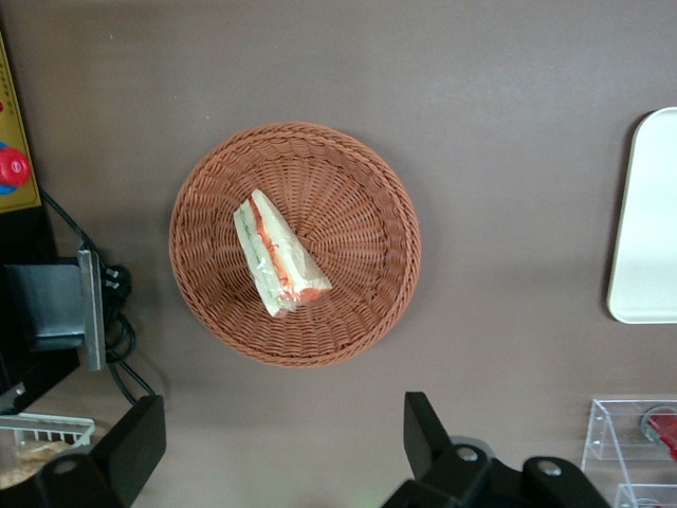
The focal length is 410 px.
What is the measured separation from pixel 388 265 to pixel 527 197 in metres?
0.188

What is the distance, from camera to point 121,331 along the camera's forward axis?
1.826ft

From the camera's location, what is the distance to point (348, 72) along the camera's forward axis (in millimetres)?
469

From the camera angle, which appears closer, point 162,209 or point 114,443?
point 114,443

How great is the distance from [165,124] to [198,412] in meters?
0.404

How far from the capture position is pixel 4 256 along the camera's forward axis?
1.476 feet

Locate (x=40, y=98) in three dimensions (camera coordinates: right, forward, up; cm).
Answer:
(-36.1, 49.0, 19.3)

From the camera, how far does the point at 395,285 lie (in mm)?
496

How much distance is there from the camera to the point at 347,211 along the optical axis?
19.65 inches

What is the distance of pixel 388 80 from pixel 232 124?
191mm

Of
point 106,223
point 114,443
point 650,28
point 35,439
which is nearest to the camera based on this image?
point 114,443

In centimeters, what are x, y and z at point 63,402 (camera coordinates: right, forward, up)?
(-41.4, 60.8, -21.4)

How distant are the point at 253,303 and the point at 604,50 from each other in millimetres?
508

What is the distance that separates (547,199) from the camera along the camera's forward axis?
499mm

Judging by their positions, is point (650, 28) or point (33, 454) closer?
point (650, 28)

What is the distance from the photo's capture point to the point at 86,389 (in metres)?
0.601

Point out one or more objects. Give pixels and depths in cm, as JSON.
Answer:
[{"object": "sandwich", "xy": [276, 254], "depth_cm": 43.2}, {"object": "basket", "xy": [366, 168], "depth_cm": 45.3}]

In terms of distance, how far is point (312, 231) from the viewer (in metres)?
0.505
